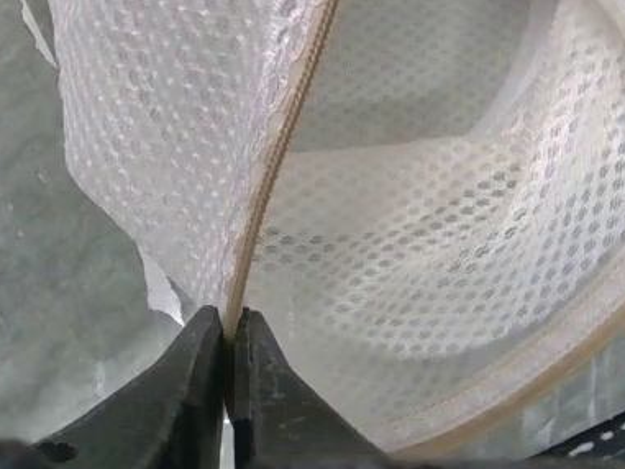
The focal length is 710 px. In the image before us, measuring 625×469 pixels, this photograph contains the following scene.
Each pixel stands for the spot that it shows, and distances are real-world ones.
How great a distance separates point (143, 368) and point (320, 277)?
79mm

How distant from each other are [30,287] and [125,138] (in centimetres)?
9.0

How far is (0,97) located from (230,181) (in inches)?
4.35

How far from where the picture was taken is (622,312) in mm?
171

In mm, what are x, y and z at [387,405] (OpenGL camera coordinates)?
(20, -46, -194)

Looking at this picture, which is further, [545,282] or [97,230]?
[97,230]

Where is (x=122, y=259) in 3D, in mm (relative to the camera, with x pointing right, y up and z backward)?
(-62, -8, -226)

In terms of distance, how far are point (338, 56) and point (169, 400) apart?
0.160 m

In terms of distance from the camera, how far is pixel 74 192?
22.0 cm

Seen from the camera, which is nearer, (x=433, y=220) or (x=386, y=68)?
(x=433, y=220)

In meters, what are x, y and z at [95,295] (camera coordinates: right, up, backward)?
(-0.071, -0.020, -0.226)

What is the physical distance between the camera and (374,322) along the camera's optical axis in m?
0.193

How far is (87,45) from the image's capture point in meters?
0.157

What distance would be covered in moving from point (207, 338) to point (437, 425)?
88 mm

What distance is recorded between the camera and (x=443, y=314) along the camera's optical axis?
191 millimetres

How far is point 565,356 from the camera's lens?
174 mm

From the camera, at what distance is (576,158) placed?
176 millimetres

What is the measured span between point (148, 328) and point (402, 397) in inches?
3.46

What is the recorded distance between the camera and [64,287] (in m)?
0.224

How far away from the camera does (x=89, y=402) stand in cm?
23.1

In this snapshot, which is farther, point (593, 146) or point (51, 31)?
point (51, 31)

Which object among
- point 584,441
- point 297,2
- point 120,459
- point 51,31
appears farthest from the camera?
point 584,441

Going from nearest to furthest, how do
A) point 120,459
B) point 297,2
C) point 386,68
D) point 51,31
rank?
point 120,459 < point 297,2 < point 51,31 < point 386,68
